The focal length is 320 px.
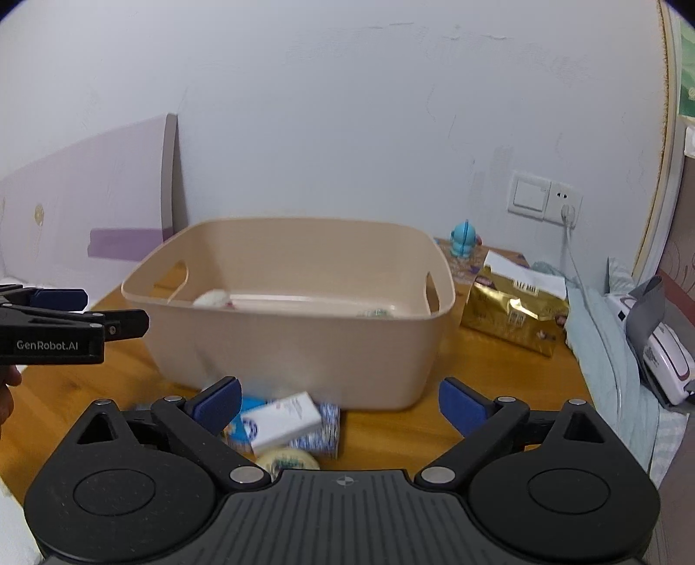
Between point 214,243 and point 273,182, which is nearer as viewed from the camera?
point 214,243

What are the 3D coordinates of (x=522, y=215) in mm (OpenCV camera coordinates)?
(374, -192, 599)

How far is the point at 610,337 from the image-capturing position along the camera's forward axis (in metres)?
0.36

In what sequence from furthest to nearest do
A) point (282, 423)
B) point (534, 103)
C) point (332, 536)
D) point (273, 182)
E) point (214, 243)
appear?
1. point (273, 182)
2. point (534, 103)
3. point (214, 243)
4. point (282, 423)
5. point (332, 536)

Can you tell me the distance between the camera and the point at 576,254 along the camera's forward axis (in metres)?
0.60

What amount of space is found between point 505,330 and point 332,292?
23.0 cm

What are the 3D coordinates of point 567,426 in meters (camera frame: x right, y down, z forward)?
(0.059, 0.032, 0.068)

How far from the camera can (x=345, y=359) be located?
238 millimetres

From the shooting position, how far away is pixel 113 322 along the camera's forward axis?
0.523ft

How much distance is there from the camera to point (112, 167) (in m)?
0.66

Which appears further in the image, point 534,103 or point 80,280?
point 80,280

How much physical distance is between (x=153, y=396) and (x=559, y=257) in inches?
31.23

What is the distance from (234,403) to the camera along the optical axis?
119 millimetres

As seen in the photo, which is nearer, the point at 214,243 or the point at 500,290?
the point at 500,290

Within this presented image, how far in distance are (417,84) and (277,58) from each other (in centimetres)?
29.6

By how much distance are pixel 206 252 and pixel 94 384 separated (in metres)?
0.23

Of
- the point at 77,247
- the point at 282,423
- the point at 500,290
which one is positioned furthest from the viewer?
the point at 77,247

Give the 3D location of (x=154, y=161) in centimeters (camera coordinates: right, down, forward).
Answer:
(-46.7, -35.0, 63.2)

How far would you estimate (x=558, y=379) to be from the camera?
0.32 meters

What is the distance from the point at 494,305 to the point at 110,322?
38.2 centimetres

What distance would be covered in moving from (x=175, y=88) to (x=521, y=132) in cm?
79.9

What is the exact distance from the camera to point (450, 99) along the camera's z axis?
0.51 meters

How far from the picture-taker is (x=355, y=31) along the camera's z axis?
0.47 meters
